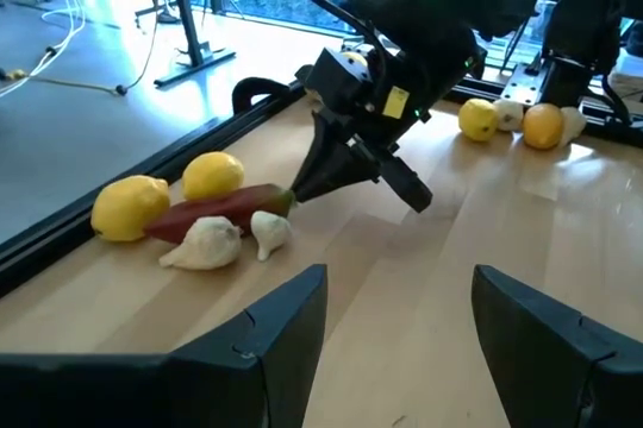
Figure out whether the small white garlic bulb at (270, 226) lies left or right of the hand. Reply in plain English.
Confirmed: left.
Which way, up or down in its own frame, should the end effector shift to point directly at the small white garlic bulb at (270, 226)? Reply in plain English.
Shift down.
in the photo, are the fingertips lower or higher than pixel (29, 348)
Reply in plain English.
The fingertips are higher in the photo.
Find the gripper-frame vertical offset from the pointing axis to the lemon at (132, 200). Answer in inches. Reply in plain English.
Shift 1.7 inches down.
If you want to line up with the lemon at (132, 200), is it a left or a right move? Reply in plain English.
Left, judging by the image.
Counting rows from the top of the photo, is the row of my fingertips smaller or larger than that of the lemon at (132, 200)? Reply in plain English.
The row number is larger for the fingertips.
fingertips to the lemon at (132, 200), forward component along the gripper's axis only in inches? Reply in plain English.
8.5 inches along the approach axis.
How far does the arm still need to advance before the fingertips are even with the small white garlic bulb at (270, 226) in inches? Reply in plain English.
Looks like 8.4 inches.
